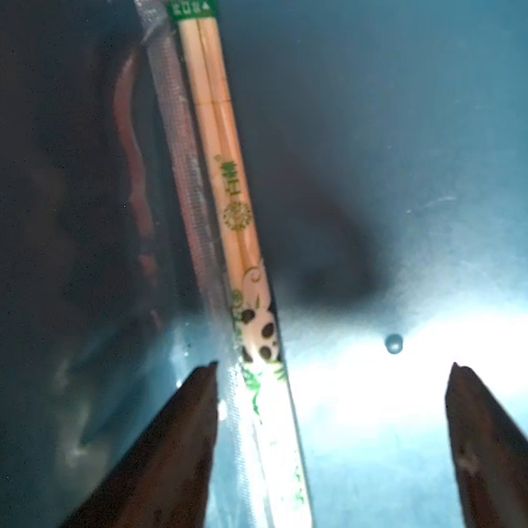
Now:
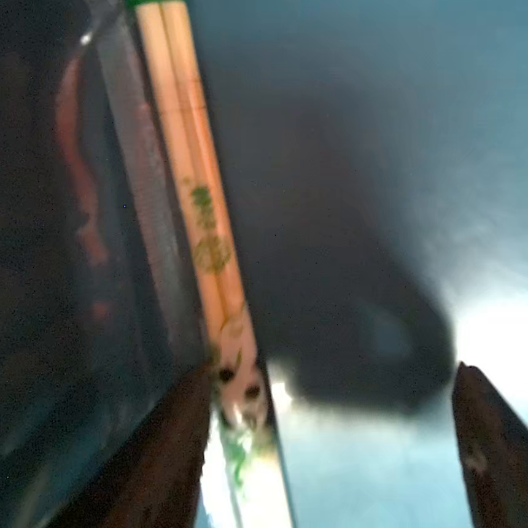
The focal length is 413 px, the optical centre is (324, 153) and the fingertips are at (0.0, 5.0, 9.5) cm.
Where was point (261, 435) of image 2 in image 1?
[274, 364]
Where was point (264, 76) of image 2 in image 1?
[276, 76]
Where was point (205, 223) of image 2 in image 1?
[231, 192]
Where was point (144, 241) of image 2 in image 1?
[181, 207]
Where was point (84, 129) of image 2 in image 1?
[134, 117]
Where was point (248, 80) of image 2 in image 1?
[263, 79]
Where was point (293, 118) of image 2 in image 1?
[299, 110]
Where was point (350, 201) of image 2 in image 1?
[345, 175]
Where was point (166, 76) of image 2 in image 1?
[201, 75]
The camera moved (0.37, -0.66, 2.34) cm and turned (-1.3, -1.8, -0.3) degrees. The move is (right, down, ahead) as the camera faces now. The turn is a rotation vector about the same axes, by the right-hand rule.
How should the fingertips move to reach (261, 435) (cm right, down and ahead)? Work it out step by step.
Match in image 1: (274, 364)
Lens distortion: small
With the camera's turn undone = (274, 364) rotated by (1.3, 1.8, 0.3) degrees = (287, 351)
Shift in y = 351 - 435 = -84 px
Pixels from centre = 351 - 153 = 198 px
Depth = (focal length * move down - pixels from centre * move ahead) / shift = (413 * (-0.66) - 198 * 2.34) / (-84) = (-272.58 - 463.32) / (-84) = -735.9 / (-84) = 8.8 cm
Right of the camera: about -1.4 cm
Down from the camera: about 5.6 cm
From the fingertips = (right, down, depth) - fingertips = (-1.4, 5.6, 8.8) - (0.0, 5.0, 9.5) = (-1.4, 0.6, -0.7) cm
Between the fingers? yes
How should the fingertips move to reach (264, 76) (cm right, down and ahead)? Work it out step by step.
Match in image 1: (276, 76)
Lens distortion: small
With the camera's turn undone = (276, 76) rotated by (1.3, 1.8, 0.3) degrees = (289, 66)
Shift in x = 289 - 264 = 25 px
Pixels from centre = 289 - 324 = -35 px
Depth = (focal length * move right - pixels from centre * move ahead) / shift = (413 * 0.37 - (-35) * 2.34) / 25 = (152.81 - (-81.9)) / 25 = 234.71 / 25 = 9.4 cm
Right of the camera: about -1.4 cm
Down from the camera: about -1.6 cm
From the fingertips = (right, down, depth) - fingertips = (-1.4, -1.6, 9.4) - (0.0, 5.0, 9.5) = (-1.4, -6.6, -0.1) cm
Between the fingers? no
